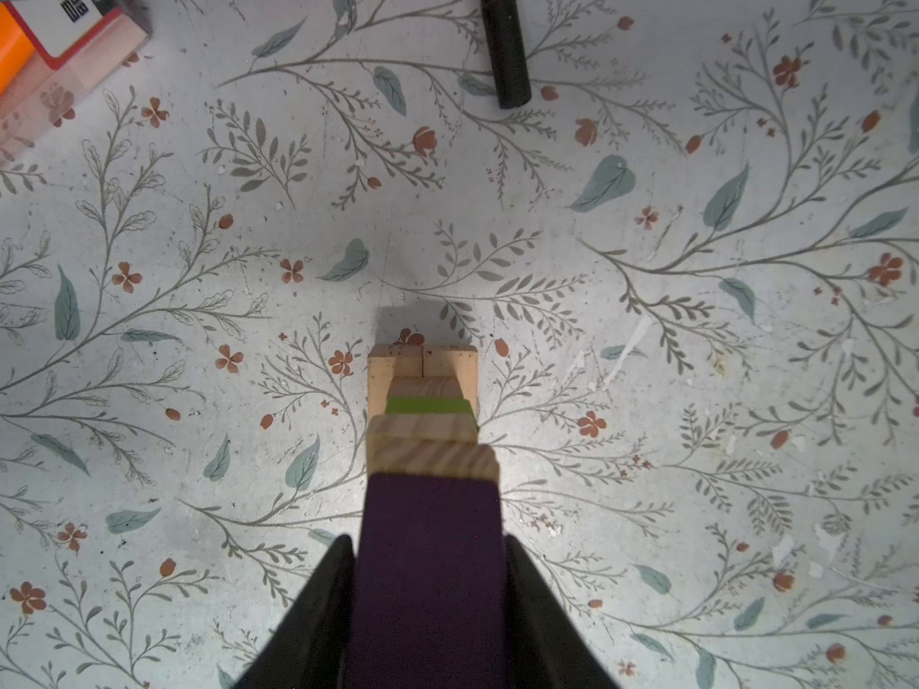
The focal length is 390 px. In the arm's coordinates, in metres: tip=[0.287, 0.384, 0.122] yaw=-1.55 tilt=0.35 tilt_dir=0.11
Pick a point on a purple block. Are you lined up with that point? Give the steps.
Purple block: pixel (449, 618)
Where the gripper would land: (423, 557)
Error right in the image ≈ 0.005 m
Error up in the image ≈ 0.008 m (measured in the arm's xy plane; from this camera angle, the point appears below the landing spot)
Image right, in the arm's axes = (cos(yaw), sin(yaw)) = (cos(-1.55), sin(-1.55)) = (0.021, -1.000)
Image up, in the arm's axes = (-sin(yaw), cos(yaw)) = (1.000, 0.021)
Move = error right × image right + error up × image up = 0.005 × (0.021, -1.000) + 0.008 × (1.000, 0.021) = (0.008, -0.005) m
Goal = tip + move = (0.287, 0.384) + (0.008, -0.005) = (0.295, 0.379) m
Length of the move = √(0.008² + (-0.005)²) = 0.009 m
Lined up (within 0.02 m)? 0.009 < 0.02, so yes
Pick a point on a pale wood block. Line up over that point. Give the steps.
Pale wood block: pixel (392, 360)
Where the gripper would land: (423, 557)
Error right in the image ≈ -0.016 m
Error up in the image ≈ 0.031 m
Image right, in the arm's axes = (cos(yaw), sin(yaw)) = (cos(-1.55), sin(-1.55)) = (0.021, -1.000)
Image up, in the arm's axes = (-sin(yaw), cos(yaw)) = (1.000, 0.021)
Move = error right × image right + error up × image up = -0.016 × (0.021, -1.000) + 0.031 × (1.000, 0.021) = (0.031, 0.017) m
Goal = tip + move = (0.287, 0.384) + (0.031, 0.017) = (0.318, 0.401) m
Length of the move = √(0.031² + 0.017²) = 0.035 m
Lined up to begin with (within 0.02 m)? 0.035 ≥ 0.02, so no
